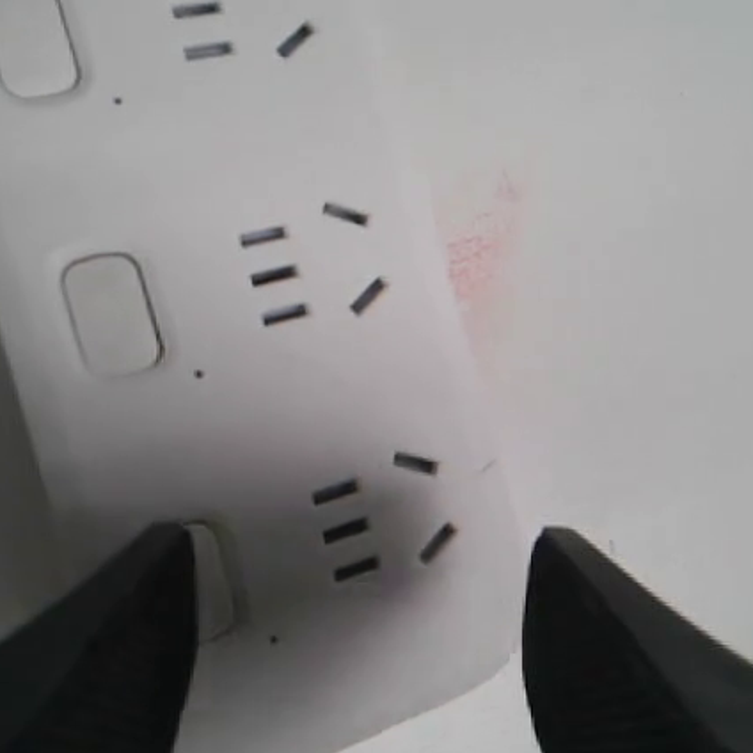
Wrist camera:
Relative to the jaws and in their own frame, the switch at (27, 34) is 2 in left, 3 in up and 1 in forward.
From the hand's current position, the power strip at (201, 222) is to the left.
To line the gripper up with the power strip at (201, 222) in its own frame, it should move 1 in left and 2 in up.
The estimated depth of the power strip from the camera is 5 in.
